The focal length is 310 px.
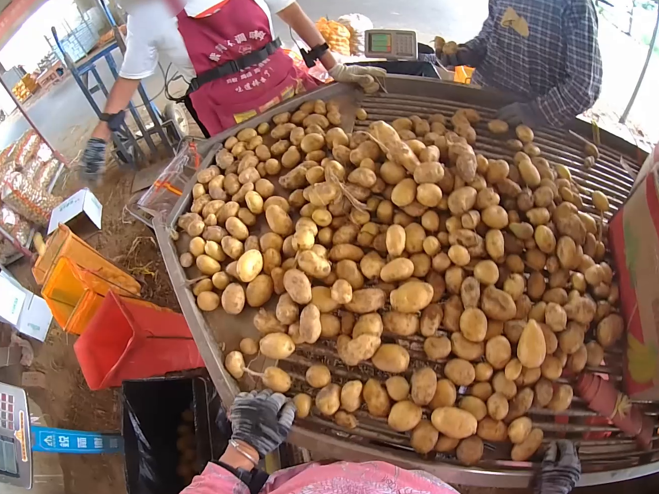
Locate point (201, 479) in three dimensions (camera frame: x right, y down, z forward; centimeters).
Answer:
(-17.6, 33.2, 31.3)

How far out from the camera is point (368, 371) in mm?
512

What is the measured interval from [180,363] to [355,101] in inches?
41.36

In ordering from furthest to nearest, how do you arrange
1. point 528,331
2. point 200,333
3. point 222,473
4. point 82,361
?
1. point 82,361
2. point 200,333
3. point 528,331
4. point 222,473

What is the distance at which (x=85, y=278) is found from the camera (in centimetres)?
85.6

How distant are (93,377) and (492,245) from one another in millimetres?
1162

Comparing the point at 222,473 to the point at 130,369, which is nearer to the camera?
the point at 222,473

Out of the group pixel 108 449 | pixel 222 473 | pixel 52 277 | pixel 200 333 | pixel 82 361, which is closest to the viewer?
pixel 222 473

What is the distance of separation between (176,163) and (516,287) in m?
1.06

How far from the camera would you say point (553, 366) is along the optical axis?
41.2 centimetres

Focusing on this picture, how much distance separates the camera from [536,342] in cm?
40.1

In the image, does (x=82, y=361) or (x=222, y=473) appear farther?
(x=82, y=361)

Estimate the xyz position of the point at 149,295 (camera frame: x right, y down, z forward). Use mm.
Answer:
(-996, 259, 1466)

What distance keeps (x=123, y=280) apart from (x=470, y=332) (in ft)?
5.43

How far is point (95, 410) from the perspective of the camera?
3.742 feet

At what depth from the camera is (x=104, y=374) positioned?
2.374 feet

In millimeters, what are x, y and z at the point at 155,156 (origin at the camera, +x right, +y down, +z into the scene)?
(-1390, -768, 2113)

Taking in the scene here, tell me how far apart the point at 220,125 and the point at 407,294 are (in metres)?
0.72

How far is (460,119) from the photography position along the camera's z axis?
28.28 inches

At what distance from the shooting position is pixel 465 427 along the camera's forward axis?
0.37m

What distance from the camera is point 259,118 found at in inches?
33.62

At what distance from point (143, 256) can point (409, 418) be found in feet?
5.63

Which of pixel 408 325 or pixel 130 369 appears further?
pixel 130 369
